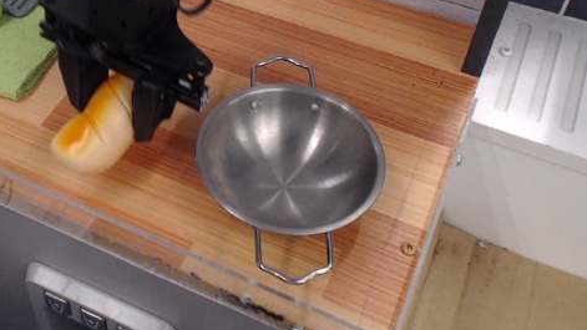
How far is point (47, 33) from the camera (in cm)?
41.4
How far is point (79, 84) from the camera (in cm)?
41.3
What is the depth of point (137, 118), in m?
0.403
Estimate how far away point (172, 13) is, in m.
0.398
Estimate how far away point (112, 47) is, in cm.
37.7
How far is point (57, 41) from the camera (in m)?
0.399
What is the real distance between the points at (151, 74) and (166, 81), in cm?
0.9
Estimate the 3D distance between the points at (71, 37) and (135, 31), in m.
0.048
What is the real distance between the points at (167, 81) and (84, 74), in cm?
5.7
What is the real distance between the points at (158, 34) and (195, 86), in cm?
3.3
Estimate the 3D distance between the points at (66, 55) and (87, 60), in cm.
1.5
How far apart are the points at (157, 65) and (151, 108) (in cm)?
2.3
